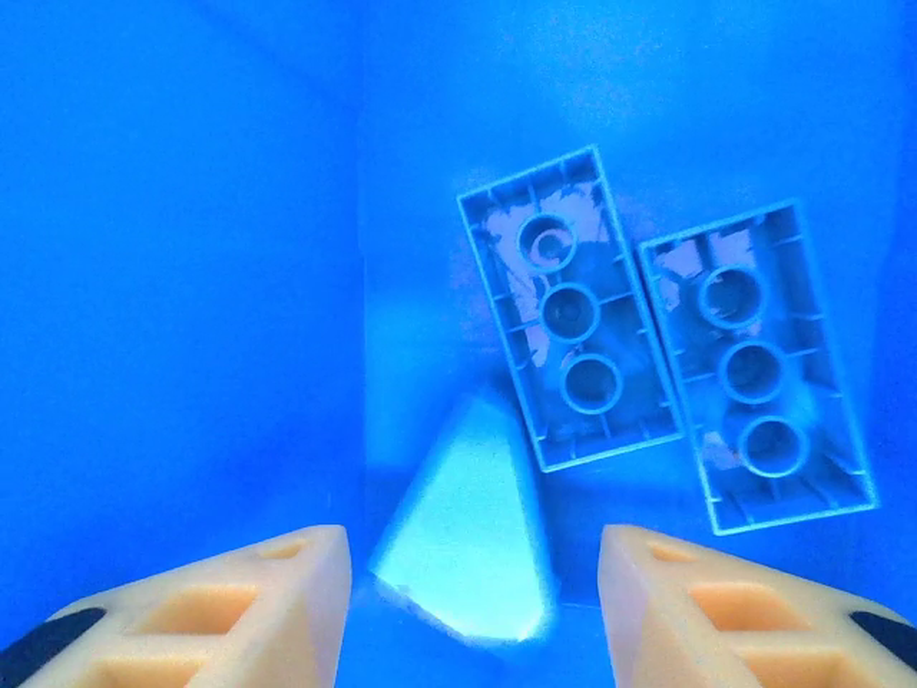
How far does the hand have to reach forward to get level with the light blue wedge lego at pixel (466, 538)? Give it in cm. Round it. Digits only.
2
